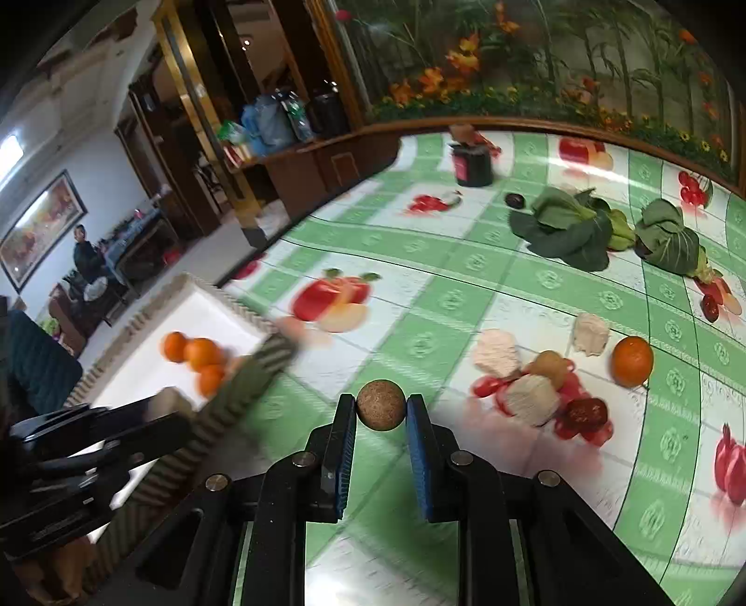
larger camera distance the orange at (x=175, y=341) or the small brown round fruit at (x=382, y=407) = The orange
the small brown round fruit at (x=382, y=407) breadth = 0.8 inches
